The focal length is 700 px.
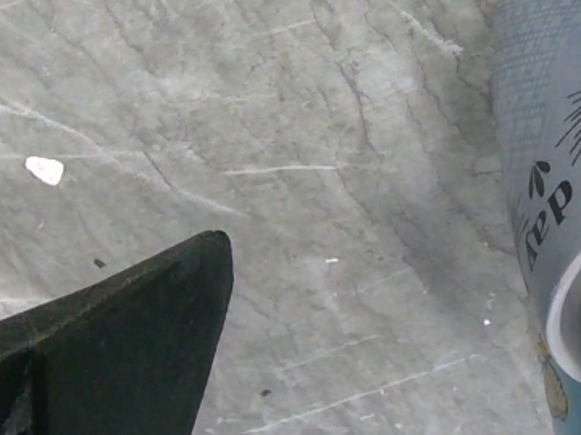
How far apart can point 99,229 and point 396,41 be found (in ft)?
0.349

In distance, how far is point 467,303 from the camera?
0.226m

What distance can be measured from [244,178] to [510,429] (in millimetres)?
137

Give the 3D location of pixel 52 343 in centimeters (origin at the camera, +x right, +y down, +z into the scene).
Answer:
(-2.8, 1.5, 9.7)

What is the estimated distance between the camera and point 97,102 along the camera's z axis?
8.06 inches

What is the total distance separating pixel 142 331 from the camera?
0.119 meters

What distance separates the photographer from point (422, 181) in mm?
204

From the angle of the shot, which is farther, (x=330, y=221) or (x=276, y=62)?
(x=330, y=221)

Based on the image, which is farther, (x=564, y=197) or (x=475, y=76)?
(x=475, y=76)

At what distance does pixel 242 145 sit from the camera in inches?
8.10

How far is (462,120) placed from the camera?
192 millimetres

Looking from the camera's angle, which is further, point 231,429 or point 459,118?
point 231,429

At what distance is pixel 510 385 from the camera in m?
0.243

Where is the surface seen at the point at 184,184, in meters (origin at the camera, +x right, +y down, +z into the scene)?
(-0.029, -0.010, 0.215)

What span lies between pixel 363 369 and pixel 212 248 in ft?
0.378

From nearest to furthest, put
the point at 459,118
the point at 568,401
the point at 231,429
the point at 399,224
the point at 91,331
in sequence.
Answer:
the point at 91,331 → the point at 568,401 → the point at 459,118 → the point at 399,224 → the point at 231,429

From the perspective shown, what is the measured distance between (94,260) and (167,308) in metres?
0.113

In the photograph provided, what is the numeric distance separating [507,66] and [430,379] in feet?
0.432

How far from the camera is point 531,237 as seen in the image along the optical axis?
11.8 cm

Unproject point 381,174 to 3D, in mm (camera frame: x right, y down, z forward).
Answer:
(27, -12, 204)

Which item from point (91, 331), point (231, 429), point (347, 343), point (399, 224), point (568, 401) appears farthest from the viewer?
point (231, 429)

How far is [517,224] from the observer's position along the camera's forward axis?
0.128m

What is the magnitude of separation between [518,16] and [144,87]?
10.2cm
